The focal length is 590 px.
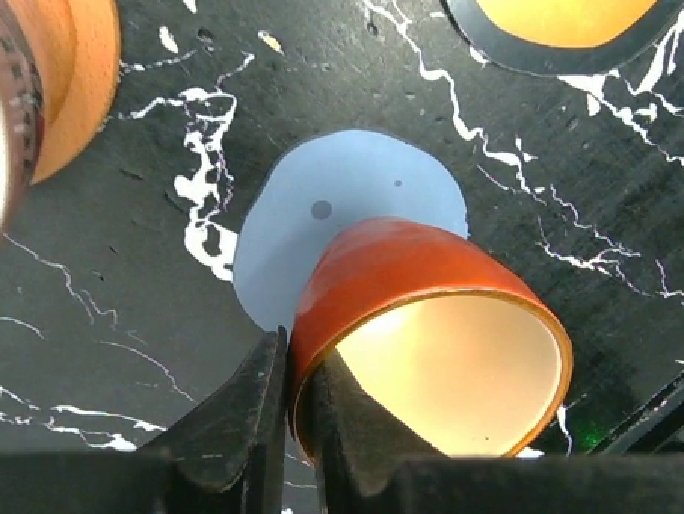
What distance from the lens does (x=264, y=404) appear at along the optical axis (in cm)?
9.7

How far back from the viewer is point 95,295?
19.3cm

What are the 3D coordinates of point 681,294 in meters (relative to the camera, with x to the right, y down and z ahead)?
(0.140, 0.015, 0.250)

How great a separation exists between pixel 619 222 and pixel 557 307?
0.129 ft

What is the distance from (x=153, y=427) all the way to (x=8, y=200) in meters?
0.158

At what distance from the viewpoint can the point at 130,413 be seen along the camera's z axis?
217 mm

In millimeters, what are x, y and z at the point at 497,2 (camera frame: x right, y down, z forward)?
(46, -75, 180)

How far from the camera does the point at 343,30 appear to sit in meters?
0.174

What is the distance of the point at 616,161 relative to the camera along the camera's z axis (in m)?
0.215

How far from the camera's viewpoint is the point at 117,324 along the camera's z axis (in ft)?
0.654

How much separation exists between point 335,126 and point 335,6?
0.112 ft

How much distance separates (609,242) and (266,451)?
0.627ft

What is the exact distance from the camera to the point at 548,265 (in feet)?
0.750

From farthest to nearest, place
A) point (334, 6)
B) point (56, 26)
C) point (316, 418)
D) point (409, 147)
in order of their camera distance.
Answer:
point (409, 147) → point (334, 6) → point (56, 26) → point (316, 418)

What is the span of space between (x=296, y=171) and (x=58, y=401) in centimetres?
12.1

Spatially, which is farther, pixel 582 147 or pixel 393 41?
pixel 582 147

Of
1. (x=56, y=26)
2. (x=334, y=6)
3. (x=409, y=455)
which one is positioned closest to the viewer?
(x=409, y=455)

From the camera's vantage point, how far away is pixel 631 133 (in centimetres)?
21.1

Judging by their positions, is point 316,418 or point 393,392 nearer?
point 316,418

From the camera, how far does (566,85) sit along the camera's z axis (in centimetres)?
19.8

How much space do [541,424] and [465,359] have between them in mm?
24

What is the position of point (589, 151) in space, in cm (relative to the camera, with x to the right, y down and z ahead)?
(8.5, -3.6, 21.0)
